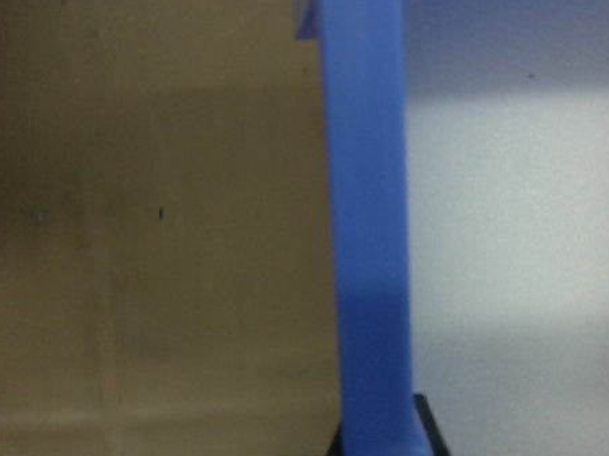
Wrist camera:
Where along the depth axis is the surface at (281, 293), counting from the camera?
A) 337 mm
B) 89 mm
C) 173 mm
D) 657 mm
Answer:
A
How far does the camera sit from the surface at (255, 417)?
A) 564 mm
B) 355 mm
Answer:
B
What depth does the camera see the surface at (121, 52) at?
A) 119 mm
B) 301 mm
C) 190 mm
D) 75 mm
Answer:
B
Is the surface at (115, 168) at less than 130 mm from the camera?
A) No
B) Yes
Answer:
A
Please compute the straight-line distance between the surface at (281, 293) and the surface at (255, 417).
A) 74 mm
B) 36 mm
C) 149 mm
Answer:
A
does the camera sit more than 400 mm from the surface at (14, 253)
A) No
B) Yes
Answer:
A
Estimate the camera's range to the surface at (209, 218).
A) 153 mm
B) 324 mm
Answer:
B
